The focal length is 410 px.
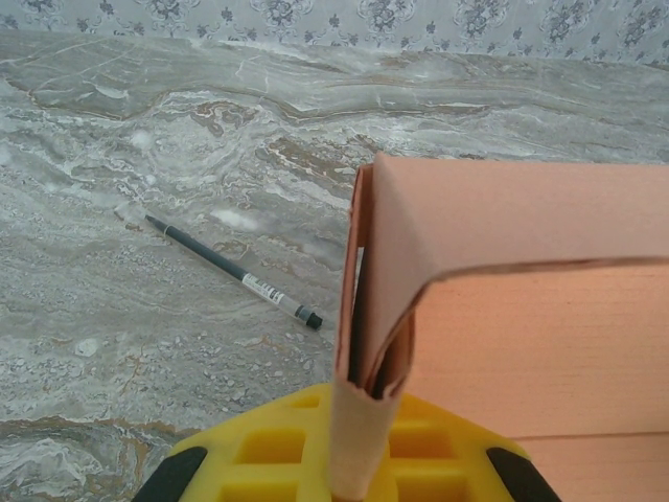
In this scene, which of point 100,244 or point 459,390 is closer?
point 459,390

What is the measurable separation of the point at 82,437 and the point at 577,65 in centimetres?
61.3

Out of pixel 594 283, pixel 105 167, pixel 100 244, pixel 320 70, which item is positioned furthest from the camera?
pixel 320 70

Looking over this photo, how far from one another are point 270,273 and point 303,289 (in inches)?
0.92

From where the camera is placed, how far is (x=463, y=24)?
1.584ft

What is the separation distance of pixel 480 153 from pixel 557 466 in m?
0.282

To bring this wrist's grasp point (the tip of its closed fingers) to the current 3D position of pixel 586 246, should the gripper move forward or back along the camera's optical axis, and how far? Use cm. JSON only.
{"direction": "back", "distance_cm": 4.4}

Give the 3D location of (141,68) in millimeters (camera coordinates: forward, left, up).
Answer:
(373, 182, 168)

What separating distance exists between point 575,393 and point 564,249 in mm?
98

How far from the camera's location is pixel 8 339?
0.681ft

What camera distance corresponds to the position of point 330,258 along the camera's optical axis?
0.879 feet

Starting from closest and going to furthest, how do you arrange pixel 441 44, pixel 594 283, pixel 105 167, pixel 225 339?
pixel 594 283 → pixel 225 339 → pixel 105 167 → pixel 441 44

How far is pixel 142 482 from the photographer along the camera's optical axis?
0.583 ft

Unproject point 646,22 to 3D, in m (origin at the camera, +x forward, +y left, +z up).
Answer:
(0.524, -0.396, 0.295)

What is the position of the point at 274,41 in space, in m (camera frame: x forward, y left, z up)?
(0.438, 0.070, 0.226)

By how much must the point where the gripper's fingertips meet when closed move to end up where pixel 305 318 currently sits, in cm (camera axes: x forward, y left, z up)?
(13.8, 2.0, -0.2)

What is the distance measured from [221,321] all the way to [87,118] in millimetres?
216

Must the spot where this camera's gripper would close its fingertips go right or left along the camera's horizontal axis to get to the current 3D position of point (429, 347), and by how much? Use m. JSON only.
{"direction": "right", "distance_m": 0.021}

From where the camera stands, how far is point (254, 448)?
0.070m

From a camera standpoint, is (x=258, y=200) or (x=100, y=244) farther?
(x=258, y=200)

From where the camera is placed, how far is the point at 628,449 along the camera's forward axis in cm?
13.9

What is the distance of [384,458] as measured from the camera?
0.061m

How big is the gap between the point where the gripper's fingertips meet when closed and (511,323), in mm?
46

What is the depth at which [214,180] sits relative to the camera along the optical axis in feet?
0.977

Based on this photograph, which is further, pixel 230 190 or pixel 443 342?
pixel 230 190

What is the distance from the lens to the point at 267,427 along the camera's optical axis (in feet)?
0.231

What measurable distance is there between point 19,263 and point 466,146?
34.1 cm
